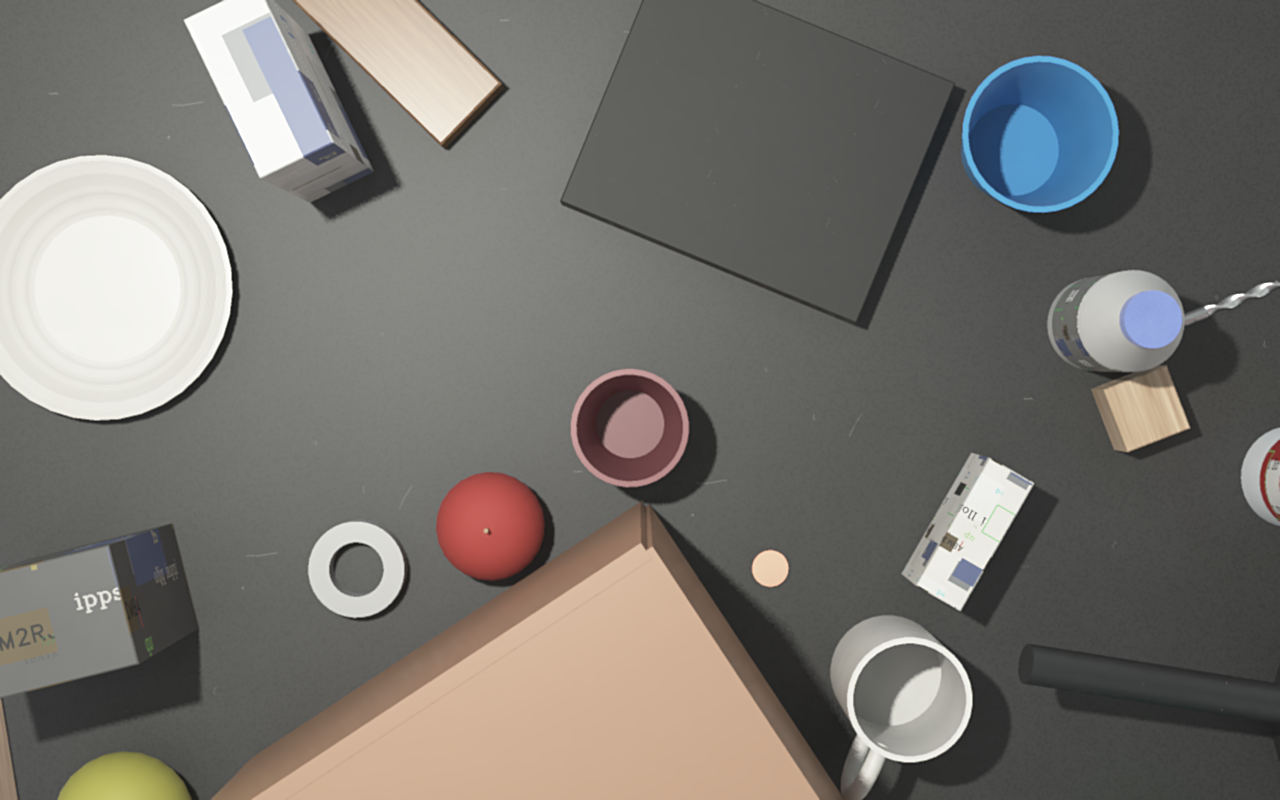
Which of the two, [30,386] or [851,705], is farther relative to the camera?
[30,386]

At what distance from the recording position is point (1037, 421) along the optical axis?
1352 mm

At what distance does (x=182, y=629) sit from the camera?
1.310 metres

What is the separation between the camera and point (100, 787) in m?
1.290

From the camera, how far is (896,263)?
4.432 ft

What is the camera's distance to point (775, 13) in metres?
1.315

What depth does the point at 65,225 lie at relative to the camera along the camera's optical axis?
1346 mm

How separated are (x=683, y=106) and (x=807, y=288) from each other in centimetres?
12.6

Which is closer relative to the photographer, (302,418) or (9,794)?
(302,418)

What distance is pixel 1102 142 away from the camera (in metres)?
1.269

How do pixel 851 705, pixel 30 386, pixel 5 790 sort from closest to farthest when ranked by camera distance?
1. pixel 851 705
2. pixel 30 386
3. pixel 5 790

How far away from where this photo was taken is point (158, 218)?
4.402ft

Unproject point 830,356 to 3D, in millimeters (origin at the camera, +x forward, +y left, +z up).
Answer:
(1352, -112, 26)

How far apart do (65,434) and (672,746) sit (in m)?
0.489

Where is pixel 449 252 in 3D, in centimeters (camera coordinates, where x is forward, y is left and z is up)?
(135.1, 11.2, 8.7)

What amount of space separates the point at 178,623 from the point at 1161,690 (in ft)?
1.799

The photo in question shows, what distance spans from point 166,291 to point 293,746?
296mm
